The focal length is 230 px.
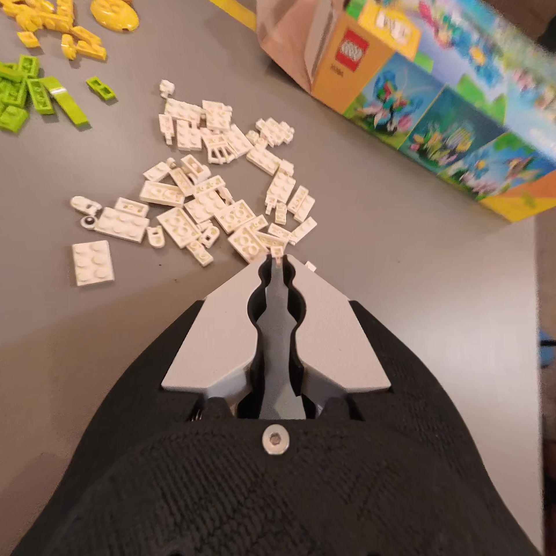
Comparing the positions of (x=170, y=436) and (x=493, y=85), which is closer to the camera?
(x=170, y=436)

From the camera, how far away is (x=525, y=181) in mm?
218

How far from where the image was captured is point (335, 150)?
212mm

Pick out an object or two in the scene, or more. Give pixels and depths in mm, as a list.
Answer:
- colourful set box (421,105): 197 mm

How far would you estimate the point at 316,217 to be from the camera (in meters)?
0.18

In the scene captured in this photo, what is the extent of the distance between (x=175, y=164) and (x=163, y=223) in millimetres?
47

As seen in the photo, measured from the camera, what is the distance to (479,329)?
0.20 m

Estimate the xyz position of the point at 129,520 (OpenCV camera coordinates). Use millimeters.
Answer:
(-25, 42, 40)

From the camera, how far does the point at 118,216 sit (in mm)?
138

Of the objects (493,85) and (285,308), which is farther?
(493,85)

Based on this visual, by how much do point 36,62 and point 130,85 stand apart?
51 millimetres

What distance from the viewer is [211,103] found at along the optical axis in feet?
0.59

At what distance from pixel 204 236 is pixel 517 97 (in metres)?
0.30

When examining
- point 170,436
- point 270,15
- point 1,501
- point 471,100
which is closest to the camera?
point 170,436

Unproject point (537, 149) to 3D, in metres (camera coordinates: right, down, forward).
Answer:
(0.216, -0.107, 0.194)

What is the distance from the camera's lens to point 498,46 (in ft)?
0.74

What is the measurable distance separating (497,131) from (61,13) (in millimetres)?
342

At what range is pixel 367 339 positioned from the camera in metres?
0.08
